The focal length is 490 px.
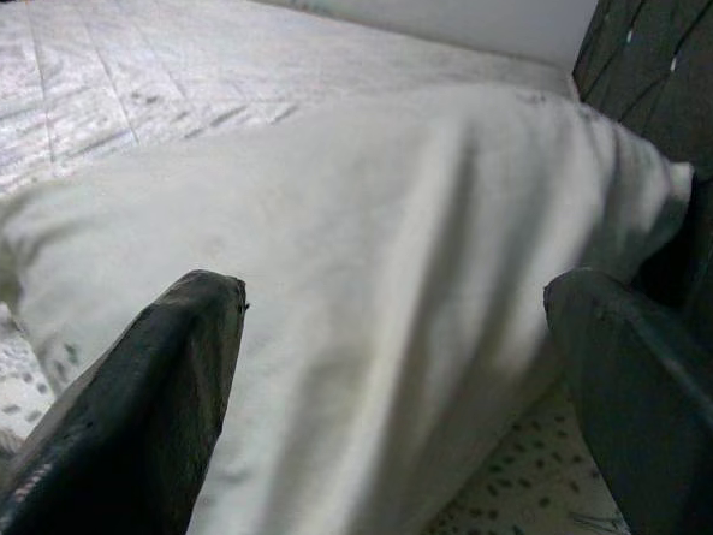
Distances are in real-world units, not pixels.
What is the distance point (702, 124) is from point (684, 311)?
20.0 centimetres

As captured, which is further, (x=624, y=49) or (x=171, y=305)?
(x=624, y=49)

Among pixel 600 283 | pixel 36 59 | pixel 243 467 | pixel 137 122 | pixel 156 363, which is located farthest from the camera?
pixel 36 59

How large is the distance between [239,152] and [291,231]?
0.096 m

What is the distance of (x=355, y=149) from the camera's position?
0.303 meters

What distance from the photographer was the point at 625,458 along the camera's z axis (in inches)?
2.99

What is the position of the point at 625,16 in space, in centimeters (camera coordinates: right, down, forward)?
(48.3, -45.1, 86.6)

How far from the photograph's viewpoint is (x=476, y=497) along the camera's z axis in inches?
11.64

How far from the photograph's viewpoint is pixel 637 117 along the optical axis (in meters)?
0.660

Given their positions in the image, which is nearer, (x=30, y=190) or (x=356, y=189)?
(x=356, y=189)

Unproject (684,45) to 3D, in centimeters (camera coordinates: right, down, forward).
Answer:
(39.3, -26.7, 57.8)

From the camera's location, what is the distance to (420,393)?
0.607 ft

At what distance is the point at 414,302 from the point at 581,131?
0.872 ft

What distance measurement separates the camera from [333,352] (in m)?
0.191

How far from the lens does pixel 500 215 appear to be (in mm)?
278

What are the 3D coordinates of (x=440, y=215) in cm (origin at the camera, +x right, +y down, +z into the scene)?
(4.4, -2.7, 25.8)

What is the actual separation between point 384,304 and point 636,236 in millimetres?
257

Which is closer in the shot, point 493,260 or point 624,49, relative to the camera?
point 493,260

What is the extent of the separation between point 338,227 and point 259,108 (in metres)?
0.593

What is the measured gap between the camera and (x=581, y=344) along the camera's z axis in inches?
3.55

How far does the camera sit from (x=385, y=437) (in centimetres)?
17.0

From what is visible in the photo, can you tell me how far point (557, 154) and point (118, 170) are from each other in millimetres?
297

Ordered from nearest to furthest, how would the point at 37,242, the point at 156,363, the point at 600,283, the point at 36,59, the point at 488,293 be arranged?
the point at 156,363, the point at 600,283, the point at 488,293, the point at 37,242, the point at 36,59
